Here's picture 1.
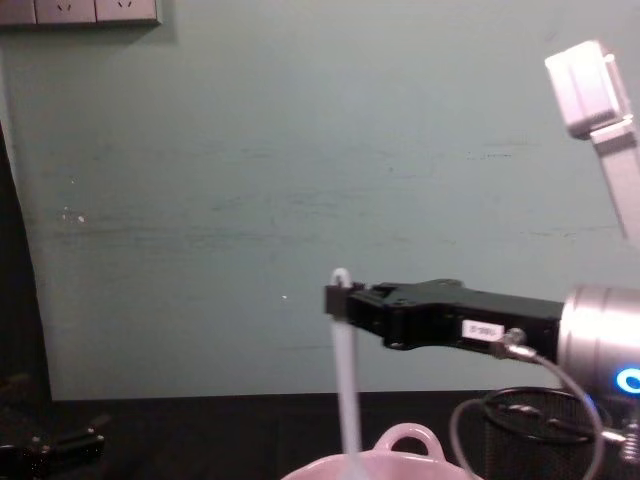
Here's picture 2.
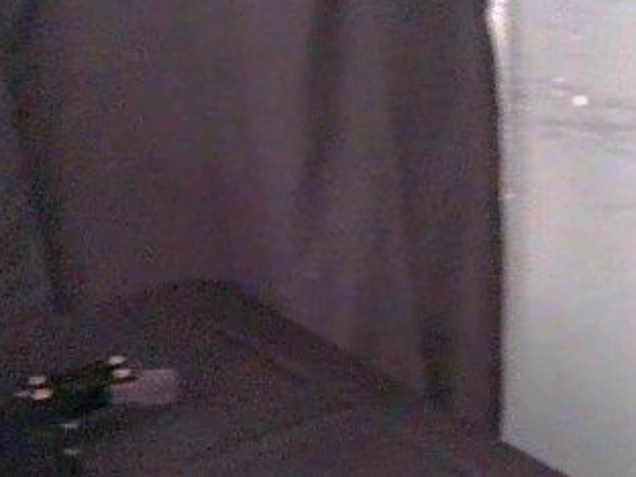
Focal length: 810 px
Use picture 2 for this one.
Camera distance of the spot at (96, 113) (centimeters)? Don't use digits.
Seventy-nine centimetres.
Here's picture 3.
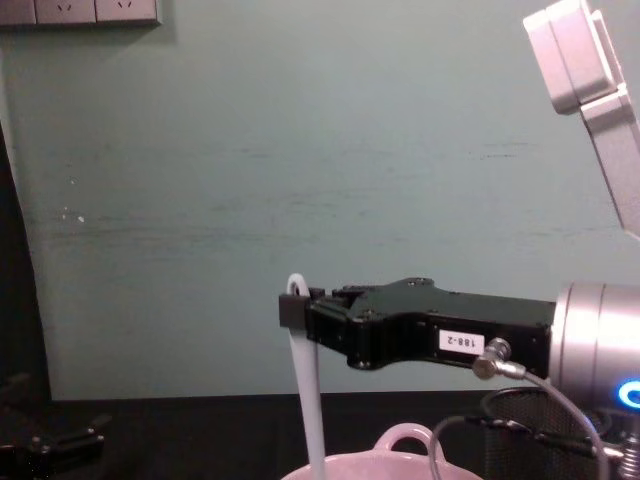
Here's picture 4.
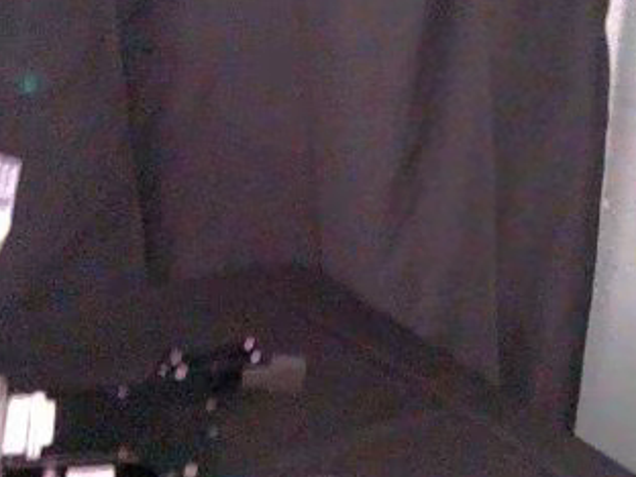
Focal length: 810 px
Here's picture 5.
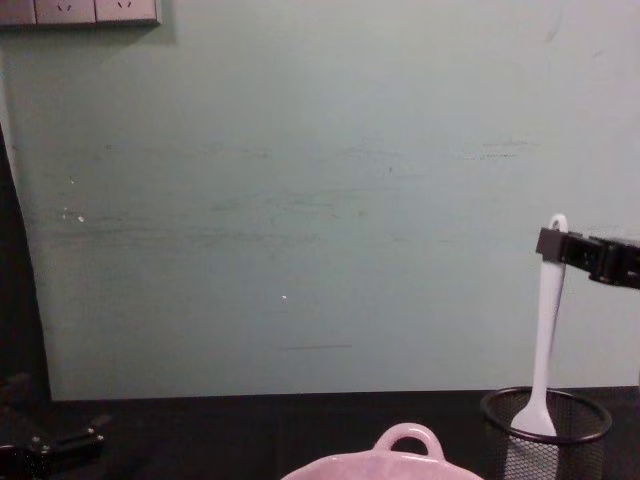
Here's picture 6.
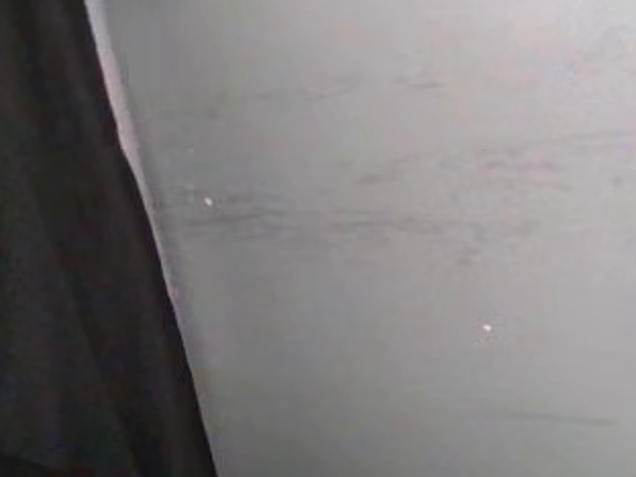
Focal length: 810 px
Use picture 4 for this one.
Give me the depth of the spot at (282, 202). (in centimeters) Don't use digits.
Eighty-seven centimetres.
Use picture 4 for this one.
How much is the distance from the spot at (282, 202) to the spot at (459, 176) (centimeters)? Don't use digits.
Twenty centimetres.
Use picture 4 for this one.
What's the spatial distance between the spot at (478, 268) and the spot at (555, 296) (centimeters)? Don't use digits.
Nine centimetres.
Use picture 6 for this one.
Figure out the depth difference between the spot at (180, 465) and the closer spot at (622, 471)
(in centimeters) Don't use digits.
Twenty-six centimetres.
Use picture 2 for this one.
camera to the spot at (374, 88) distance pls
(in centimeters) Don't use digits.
Eighty-six centimetres.
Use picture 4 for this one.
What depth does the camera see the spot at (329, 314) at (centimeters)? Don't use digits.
Seventy-seven centimetres.
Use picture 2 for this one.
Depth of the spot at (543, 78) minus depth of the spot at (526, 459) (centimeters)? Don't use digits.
Thirty centimetres.
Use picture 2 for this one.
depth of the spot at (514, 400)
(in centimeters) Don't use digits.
Ninety-seven centimetres.
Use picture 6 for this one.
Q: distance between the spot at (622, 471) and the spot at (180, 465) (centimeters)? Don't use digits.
Fifty-three centimetres.
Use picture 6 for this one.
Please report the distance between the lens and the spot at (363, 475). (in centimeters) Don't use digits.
Ninety-three centimetres.
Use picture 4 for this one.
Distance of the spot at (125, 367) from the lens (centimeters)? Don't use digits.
Sixty-nine centimetres.
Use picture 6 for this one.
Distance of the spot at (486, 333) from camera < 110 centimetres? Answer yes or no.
Yes.
